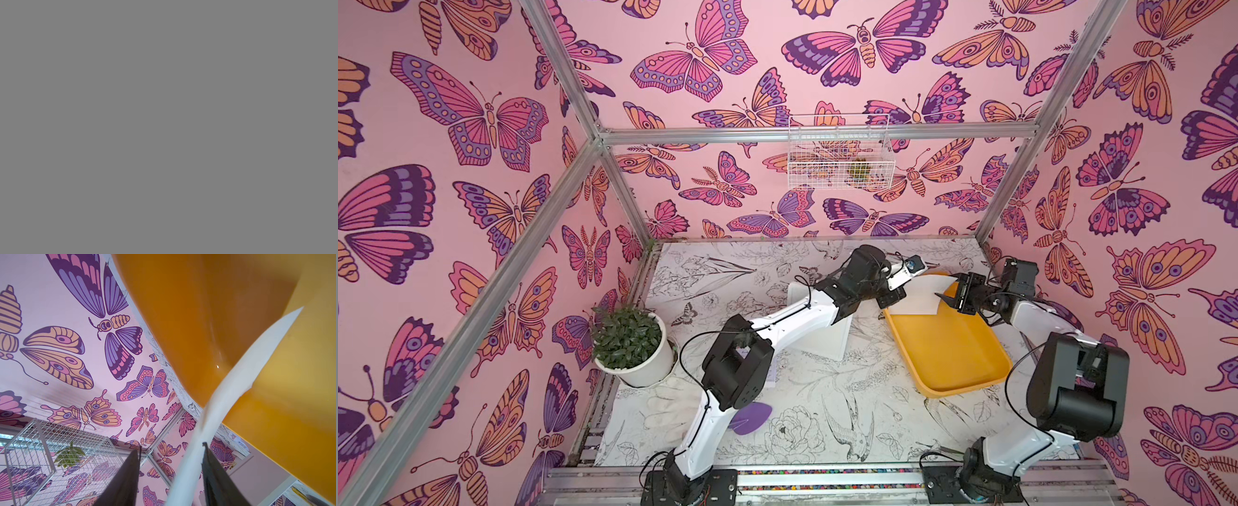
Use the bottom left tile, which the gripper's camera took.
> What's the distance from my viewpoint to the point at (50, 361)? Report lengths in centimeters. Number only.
33.2
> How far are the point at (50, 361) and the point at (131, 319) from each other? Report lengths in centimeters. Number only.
22.5
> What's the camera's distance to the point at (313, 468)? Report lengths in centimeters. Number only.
15.3
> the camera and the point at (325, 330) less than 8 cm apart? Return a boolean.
False
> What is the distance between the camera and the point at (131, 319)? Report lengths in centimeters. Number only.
41.5
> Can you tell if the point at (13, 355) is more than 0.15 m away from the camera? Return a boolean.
True
